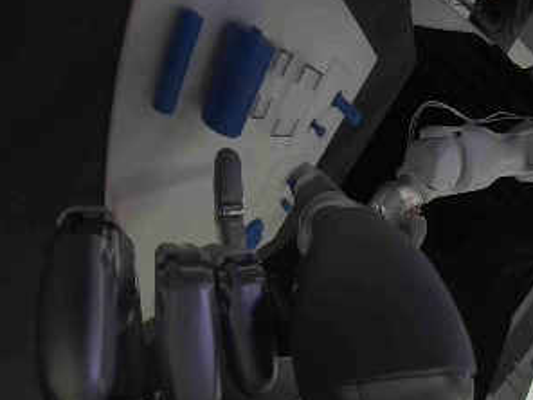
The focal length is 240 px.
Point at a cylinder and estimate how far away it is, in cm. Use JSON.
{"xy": [233, 81], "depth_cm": 14.1}
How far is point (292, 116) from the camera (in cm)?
24.0
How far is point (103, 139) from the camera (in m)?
0.12
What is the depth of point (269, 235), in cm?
52.1
